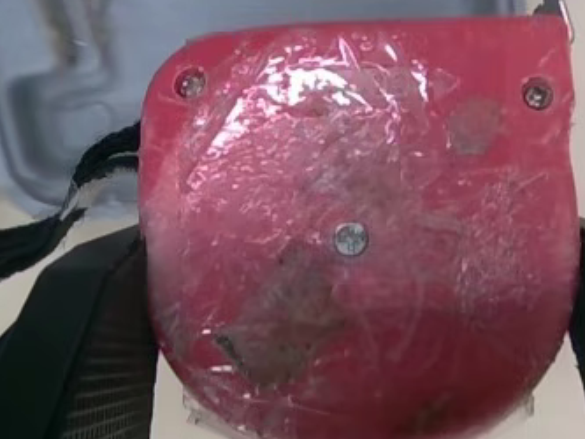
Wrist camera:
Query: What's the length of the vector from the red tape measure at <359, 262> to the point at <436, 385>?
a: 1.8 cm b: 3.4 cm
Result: a
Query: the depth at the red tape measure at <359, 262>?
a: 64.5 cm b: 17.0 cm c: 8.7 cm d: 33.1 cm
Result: c
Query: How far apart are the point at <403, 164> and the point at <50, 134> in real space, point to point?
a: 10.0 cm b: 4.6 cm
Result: a
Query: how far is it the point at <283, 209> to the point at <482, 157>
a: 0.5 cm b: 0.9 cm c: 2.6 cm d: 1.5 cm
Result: c
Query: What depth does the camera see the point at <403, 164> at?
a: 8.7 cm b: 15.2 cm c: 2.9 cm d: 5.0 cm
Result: a
